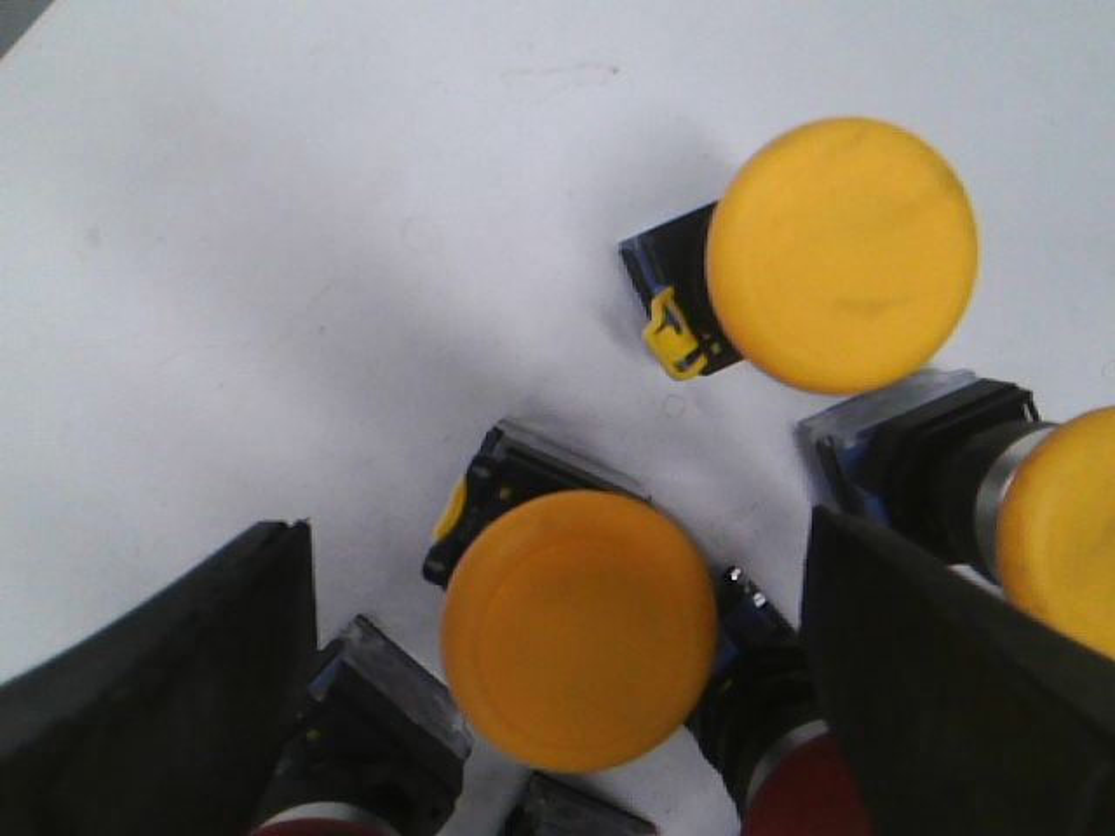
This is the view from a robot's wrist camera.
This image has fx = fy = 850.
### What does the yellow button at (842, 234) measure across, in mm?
roughly 37 mm

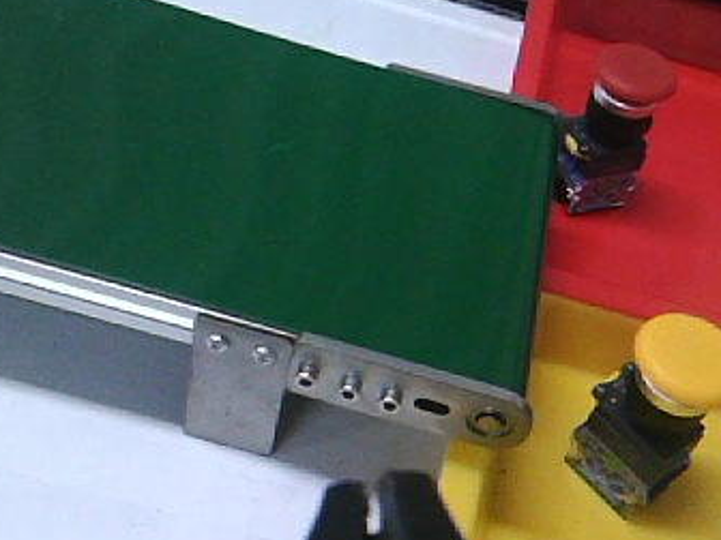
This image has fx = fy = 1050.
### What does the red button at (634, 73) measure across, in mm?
roughly 34 mm

